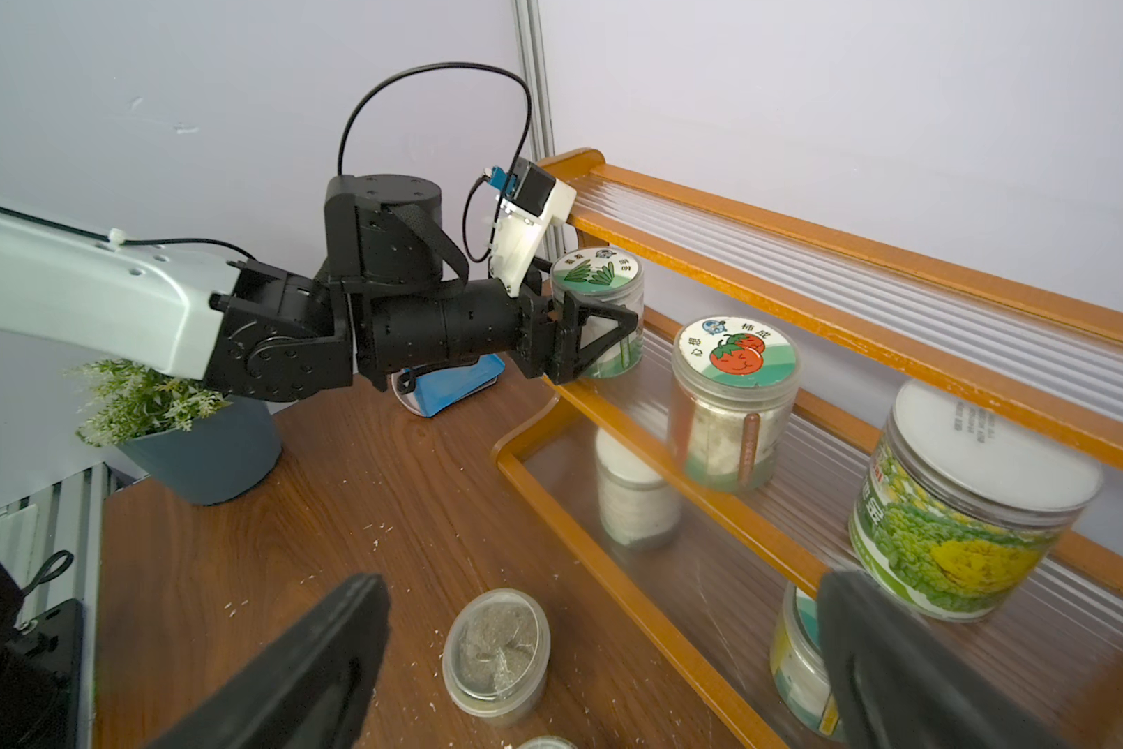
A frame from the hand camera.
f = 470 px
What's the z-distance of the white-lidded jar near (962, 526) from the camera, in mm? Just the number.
223
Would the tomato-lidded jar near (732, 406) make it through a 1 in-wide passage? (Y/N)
N.
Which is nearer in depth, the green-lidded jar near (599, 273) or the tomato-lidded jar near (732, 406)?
tomato-lidded jar
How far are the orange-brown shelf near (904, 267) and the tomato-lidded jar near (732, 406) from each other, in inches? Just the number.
5.0
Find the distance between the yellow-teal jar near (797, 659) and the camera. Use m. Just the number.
0.312
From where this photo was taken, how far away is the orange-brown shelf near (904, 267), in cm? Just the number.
27.9
